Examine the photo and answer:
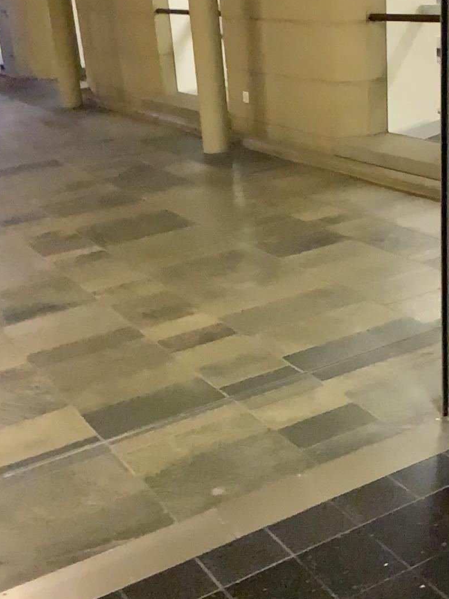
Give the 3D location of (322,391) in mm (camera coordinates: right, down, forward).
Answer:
(330, 309, 3002)

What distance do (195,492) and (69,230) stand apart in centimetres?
278

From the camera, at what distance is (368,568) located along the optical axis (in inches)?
83.8

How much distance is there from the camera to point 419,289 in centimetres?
379

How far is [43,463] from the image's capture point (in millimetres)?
2744

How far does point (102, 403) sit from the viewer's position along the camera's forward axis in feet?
10.1

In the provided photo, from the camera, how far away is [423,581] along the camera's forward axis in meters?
2.07

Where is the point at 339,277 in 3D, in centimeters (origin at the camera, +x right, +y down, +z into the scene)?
(52, -10, 403)

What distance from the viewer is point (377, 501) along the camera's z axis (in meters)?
2.39

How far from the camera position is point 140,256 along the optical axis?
4.54 meters

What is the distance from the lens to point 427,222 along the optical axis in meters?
4.75

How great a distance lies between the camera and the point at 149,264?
4.41 metres

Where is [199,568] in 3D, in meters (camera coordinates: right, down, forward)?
(-0.06, 0.66, 2.19)
